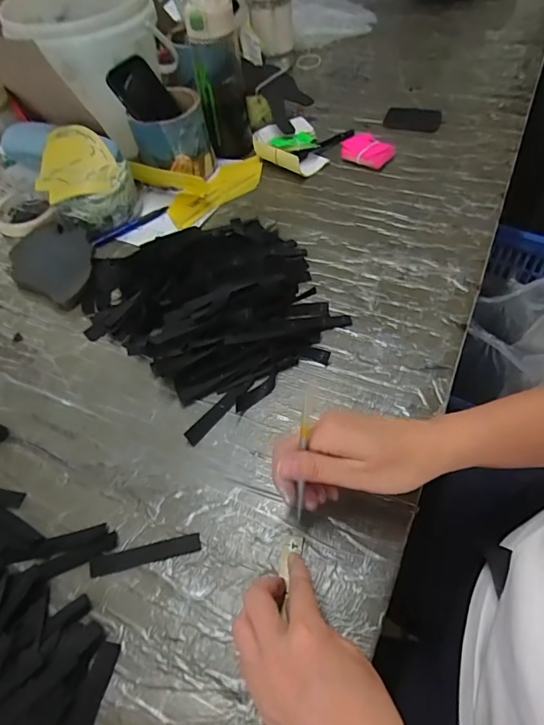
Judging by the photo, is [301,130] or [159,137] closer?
[159,137]

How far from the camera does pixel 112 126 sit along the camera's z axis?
0.674m

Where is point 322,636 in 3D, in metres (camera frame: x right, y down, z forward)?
(0.031, 0.169, 0.279)

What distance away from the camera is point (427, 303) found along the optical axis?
0.511m

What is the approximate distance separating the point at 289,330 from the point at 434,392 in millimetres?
162

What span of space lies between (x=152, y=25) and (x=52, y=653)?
2.491 ft

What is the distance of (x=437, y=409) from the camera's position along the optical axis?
1.416ft

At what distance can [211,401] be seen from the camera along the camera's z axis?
18.16 inches

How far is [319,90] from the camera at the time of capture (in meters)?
0.854

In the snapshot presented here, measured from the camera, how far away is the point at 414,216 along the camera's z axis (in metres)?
0.605

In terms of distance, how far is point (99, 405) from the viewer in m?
0.470

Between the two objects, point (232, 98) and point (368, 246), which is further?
point (232, 98)

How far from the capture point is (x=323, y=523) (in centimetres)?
37.9

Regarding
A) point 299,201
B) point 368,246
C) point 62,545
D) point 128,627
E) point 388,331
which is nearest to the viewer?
point 128,627

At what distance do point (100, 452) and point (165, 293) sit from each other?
0.196 m

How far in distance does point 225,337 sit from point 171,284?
112 millimetres

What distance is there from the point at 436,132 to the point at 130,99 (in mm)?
474

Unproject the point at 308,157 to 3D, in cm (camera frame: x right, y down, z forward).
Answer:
(5.6, -31.2, 68.6)

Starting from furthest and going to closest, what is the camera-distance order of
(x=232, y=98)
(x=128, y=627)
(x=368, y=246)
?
(x=232, y=98), (x=368, y=246), (x=128, y=627)

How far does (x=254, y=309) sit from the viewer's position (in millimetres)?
500

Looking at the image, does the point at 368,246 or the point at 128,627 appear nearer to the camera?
the point at 128,627

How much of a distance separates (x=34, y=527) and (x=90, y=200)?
409 millimetres

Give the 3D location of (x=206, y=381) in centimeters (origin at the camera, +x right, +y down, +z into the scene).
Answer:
(-6.8, 2.0, 46.9)
